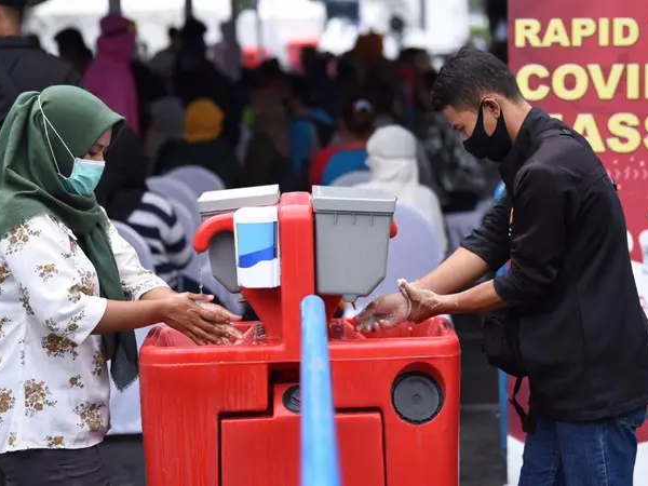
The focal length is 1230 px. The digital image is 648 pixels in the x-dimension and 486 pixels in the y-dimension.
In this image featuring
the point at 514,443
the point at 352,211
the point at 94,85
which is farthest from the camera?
the point at 94,85

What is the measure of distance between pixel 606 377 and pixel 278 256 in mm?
826

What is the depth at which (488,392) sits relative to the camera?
6.13m

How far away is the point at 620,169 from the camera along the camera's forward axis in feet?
14.0

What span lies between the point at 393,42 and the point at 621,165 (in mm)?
12653

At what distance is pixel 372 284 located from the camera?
8.85ft

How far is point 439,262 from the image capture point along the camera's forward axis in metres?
5.43

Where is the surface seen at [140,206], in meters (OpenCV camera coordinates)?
(-0.79, -0.16, 5.32)

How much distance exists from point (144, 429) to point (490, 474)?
8.03 ft

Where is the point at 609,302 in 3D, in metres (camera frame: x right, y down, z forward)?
(0.66, 0.14, 2.83)

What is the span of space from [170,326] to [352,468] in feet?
1.74

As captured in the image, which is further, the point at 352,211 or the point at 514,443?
the point at 514,443

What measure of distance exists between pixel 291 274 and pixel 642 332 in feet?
2.83

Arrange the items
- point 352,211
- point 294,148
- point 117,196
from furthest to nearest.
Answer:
point 294,148 > point 117,196 > point 352,211

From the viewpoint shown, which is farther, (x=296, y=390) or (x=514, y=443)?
(x=514, y=443)

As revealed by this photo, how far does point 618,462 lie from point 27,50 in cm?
276

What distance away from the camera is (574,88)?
424cm

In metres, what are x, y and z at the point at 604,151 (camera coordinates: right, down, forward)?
(0.98, -0.32, 4.26)

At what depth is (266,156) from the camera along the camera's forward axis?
783 centimetres

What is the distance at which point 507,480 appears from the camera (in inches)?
188

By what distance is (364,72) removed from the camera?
10.8 meters

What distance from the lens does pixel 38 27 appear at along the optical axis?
1551cm

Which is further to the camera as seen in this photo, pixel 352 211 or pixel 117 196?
pixel 117 196
